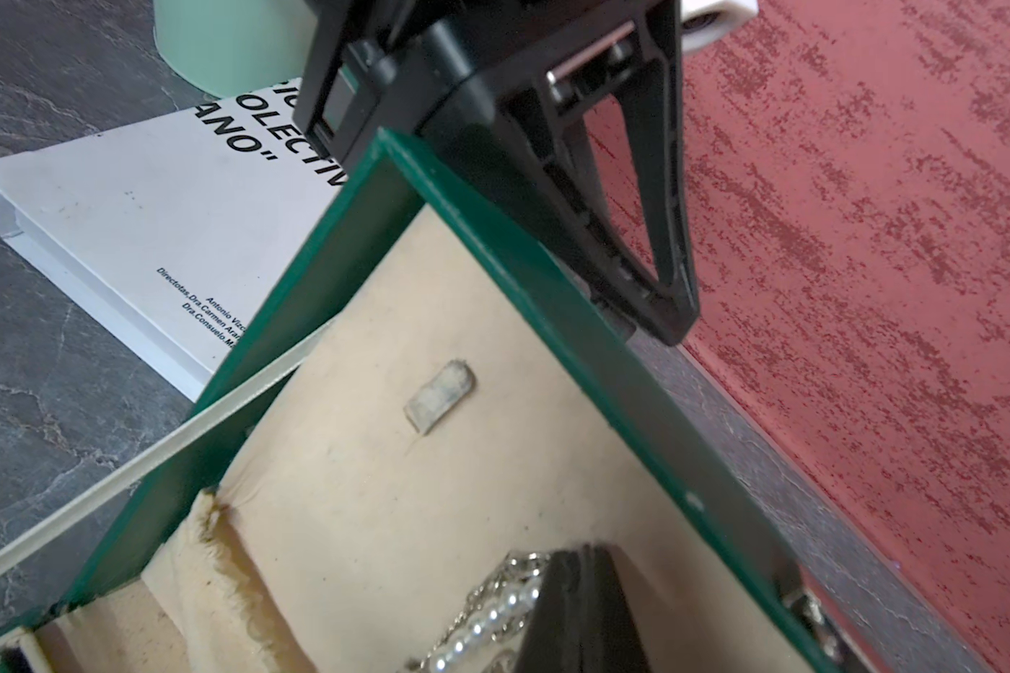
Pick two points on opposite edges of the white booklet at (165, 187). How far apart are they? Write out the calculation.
Real span ~ 13.1 cm
Edges: (72, 298), (246, 93)
Span in the image = sqrt((246 - 72)**2 + (298 - 93)**2) = 269 px
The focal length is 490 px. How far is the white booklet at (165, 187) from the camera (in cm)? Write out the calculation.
Distance = focal length * real span / span in the image = 490 * 13.1 / 269 = 23.9 cm
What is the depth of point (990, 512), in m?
0.393
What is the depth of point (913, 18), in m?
0.289
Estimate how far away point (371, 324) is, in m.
0.112
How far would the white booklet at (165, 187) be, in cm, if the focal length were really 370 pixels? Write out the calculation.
Distance = focal length * real span / span in the image = 370 * 13.1 / 269 = 18.0 cm
